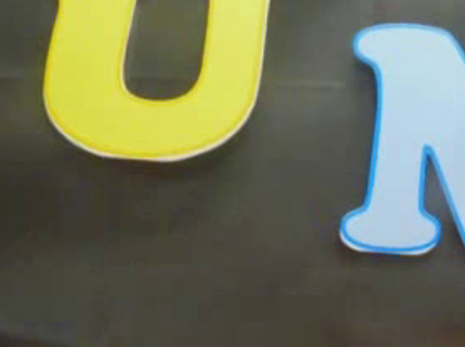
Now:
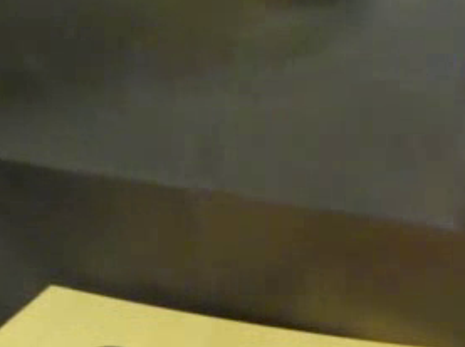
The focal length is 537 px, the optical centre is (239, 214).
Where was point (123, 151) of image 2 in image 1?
[25, 311]
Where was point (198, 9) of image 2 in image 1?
[90, 177]
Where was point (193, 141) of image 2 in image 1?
[86, 304]
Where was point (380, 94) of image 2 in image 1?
[251, 257]
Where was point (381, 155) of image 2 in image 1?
[256, 314]
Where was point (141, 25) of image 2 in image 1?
[37, 195]
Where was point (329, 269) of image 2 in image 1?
out of view
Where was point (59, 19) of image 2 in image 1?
out of view
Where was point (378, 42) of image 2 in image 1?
[248, 207]
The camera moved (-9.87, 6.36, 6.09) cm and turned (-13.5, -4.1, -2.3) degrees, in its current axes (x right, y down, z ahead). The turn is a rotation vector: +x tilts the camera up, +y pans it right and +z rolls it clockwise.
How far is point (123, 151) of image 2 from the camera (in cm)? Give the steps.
Match in image 1: (25, 311)
Lens distortion: too large to triangulate
Depth by eye ~ 66.0 cm
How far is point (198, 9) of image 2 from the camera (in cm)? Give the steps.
Match in image 1: (90, 177)
Lens distortion: too large to triangulate
Depth by eye ~ 61.2 cm
